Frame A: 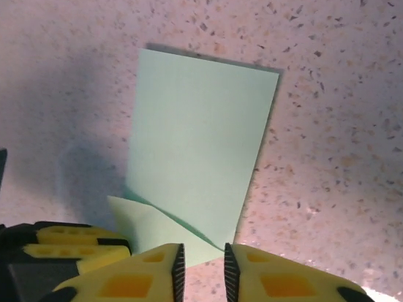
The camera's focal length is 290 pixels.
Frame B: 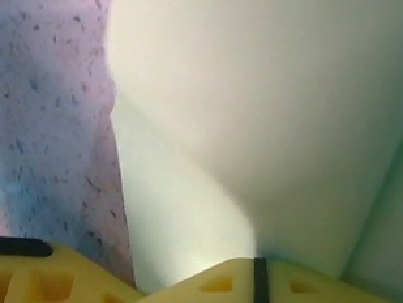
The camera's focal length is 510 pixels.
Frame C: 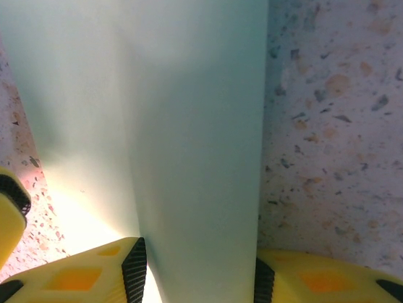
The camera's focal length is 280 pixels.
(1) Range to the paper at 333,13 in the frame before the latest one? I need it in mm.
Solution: roughly 65 millimeters
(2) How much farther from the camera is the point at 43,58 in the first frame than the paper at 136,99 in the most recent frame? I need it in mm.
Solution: 209 millimeters
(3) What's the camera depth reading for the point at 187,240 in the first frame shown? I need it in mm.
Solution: roughly 175 millimeters
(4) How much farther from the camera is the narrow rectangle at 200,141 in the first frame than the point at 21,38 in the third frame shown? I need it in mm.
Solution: 77 millimeters
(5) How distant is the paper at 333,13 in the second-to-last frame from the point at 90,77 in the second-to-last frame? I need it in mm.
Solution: roughly 72 millimeters
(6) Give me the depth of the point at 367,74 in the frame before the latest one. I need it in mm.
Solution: roughly 65 millimeters
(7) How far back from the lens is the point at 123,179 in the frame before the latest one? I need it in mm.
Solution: roughly 124 millimeters
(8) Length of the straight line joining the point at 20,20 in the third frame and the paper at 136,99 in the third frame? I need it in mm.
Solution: roughly 45 millimeters
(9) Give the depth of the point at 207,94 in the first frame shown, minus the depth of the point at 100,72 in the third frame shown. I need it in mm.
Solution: 77 millimeters
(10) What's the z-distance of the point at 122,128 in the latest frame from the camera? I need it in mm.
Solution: roughly 83 millimeters
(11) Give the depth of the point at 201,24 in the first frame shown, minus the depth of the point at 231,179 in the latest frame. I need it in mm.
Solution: 79 millimeters
